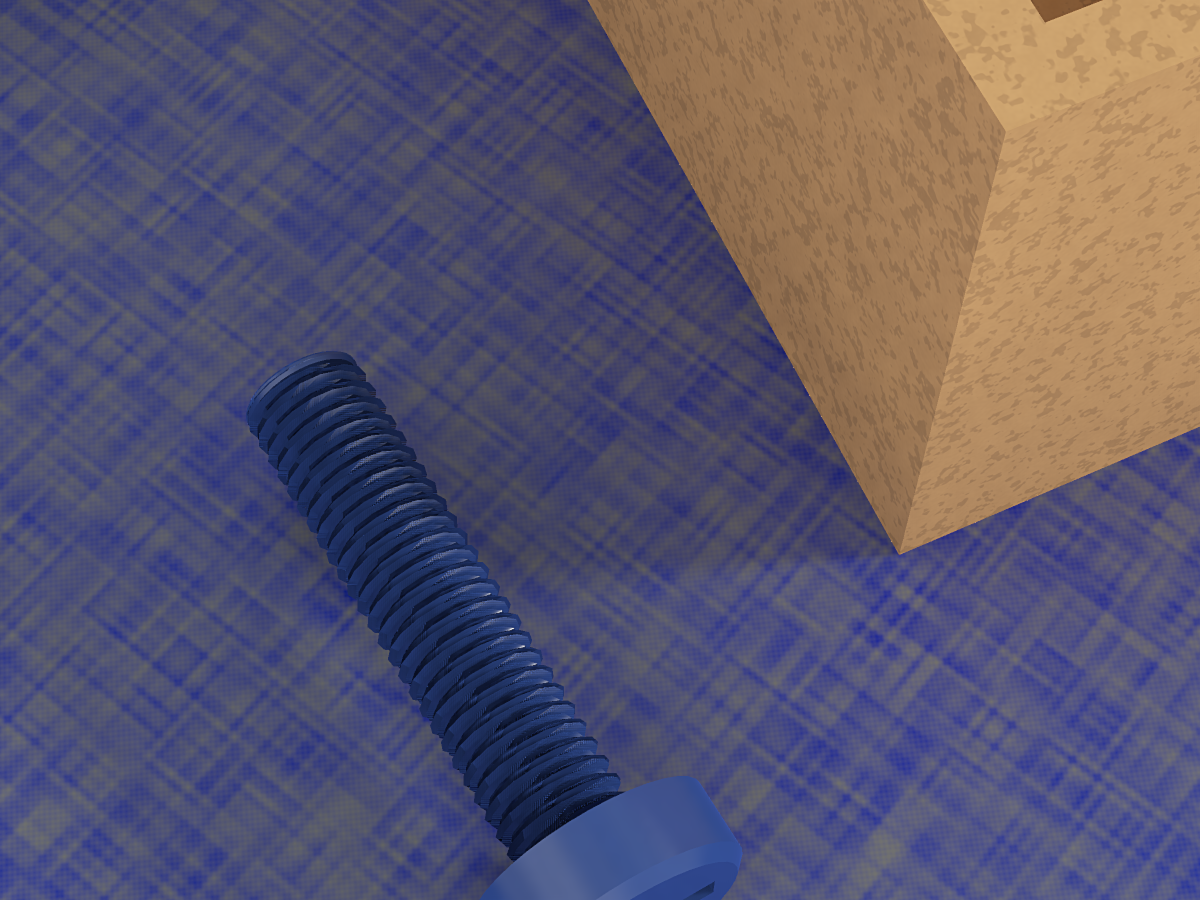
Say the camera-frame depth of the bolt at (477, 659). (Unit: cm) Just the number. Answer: 39.2
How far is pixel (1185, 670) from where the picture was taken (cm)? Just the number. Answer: 42.1
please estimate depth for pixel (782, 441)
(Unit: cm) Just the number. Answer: 43.8
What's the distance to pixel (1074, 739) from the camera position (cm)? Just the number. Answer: 41.6
